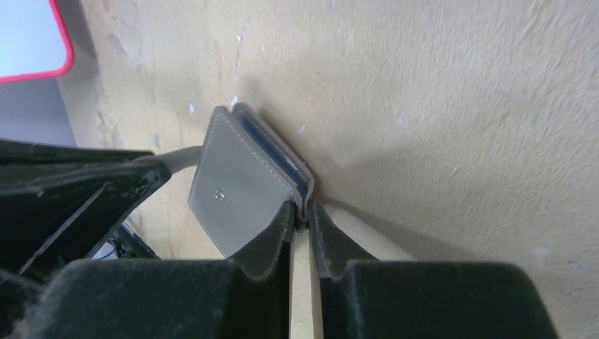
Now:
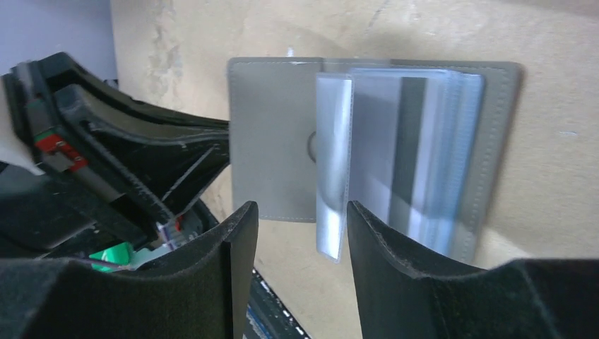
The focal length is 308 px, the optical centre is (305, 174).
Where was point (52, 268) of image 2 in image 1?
on the gripper
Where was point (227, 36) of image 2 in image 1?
[146, 106]
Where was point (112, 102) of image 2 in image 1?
moved
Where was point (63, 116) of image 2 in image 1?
moved
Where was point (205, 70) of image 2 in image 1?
[139, 141]
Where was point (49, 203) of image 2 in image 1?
out of view
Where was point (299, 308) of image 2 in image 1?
out of view
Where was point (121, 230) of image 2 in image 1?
moved
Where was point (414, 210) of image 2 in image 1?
hidden
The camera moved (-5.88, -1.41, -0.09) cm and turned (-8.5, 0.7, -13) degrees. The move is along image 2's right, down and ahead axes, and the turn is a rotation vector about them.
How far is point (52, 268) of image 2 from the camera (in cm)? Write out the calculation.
In image 1: it moves with the camera, so can't triangulate
Estimated depth ≈ 3.3 cm
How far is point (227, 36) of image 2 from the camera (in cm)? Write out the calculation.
In image 1: (146, 106)
Lens distortion: small
With the camera's turn undone = (146, 106) rotated by (8.5, -0.7, 13) degrees = (158, 18)
Parallax in x = 158 - 227 = -69 px
Pixels from centre = 158 - 305 = -147 px
Depth = (focal length × move right - pixels from centre × move ahead) / parallax = (308 × (-5.88) - (-147) × (-0.09)) / (-69) = (-1811.04 - 13.23) / (-69) = -1824.27 / (-69) = 26.4 cm
